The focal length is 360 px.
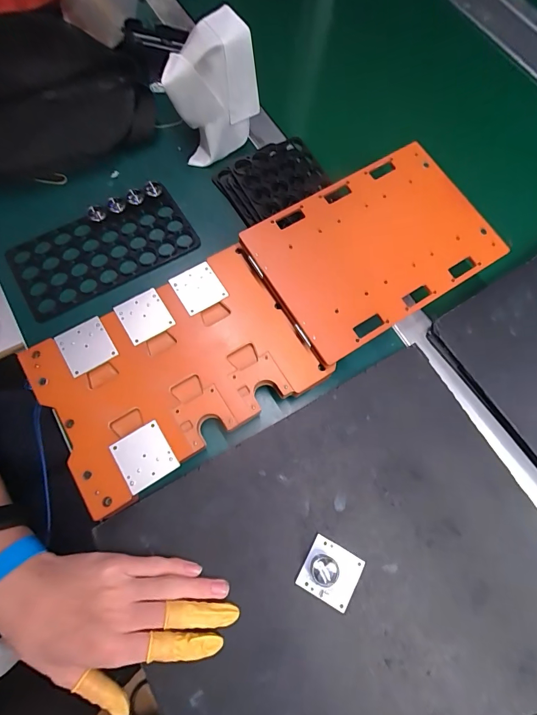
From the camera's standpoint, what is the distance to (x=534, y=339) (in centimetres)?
38.3

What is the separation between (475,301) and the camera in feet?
1.28

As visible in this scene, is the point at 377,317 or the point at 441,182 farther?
the point at 441,182

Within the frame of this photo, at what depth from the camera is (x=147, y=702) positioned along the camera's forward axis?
27.62 inches

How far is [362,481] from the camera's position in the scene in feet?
1.12

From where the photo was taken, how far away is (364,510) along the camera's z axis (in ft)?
1.09

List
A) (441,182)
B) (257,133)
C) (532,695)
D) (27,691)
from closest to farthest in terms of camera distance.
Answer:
(532,695) → (441,182) → (257,133) → (27,691)

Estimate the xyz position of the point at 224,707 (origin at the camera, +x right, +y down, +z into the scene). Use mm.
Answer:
(-35, 275, 282)

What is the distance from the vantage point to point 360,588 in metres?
0.31

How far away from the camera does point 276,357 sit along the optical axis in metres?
0.35

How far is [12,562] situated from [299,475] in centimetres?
24.6

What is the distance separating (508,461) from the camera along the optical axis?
351mm

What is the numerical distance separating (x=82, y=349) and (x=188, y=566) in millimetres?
217

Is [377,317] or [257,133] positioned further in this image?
[257,133]

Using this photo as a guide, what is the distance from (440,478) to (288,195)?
0.34m

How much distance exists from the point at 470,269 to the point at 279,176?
238 mm

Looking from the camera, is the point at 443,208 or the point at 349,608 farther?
the point at 443,208

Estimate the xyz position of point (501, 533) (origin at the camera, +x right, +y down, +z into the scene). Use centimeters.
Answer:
(21.2, 16.1, 32.7)

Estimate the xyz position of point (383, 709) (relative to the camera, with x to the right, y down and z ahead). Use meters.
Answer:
(0.092, 0.281, 0.286)

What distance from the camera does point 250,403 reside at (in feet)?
1.09

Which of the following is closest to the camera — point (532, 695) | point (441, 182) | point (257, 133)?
point (532, 695)

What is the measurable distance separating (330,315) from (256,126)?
29.5 centimetres

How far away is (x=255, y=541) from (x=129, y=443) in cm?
14.0
